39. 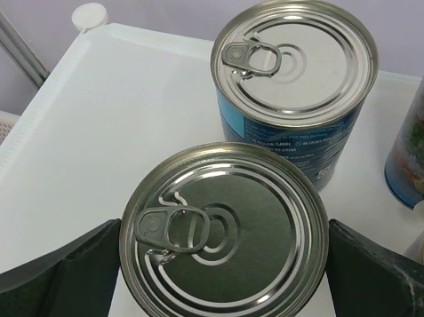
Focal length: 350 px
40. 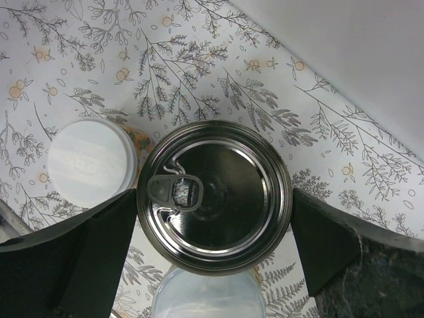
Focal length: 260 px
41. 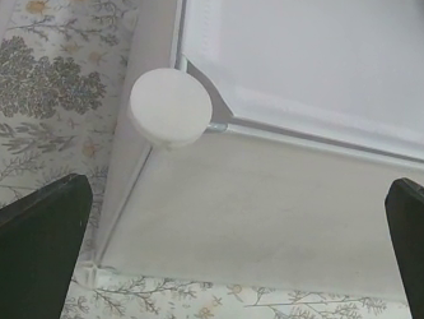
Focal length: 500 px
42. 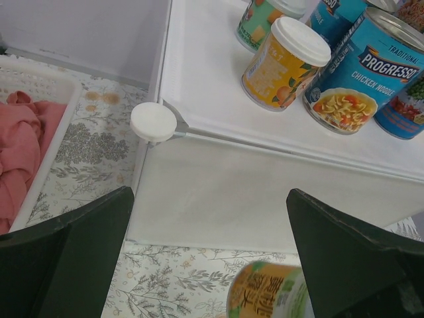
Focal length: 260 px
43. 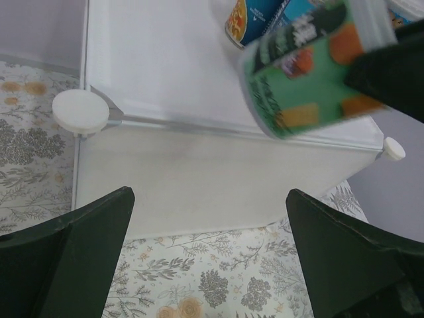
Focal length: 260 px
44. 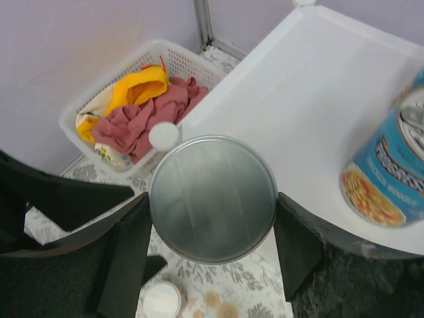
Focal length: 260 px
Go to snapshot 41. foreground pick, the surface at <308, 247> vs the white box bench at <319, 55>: the white box bench at <319, 55>
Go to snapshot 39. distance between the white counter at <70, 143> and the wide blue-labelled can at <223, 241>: 20.6 centimetres
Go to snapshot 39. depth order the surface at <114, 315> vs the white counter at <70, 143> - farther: the white counter at <70, 143>
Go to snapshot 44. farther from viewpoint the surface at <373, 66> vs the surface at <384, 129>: the surface at <373, 66>
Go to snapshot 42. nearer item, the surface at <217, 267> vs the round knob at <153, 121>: the round knob at <153, 121>
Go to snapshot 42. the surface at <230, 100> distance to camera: 26.2 centimetres
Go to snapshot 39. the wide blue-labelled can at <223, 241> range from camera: 13.8 centimetres
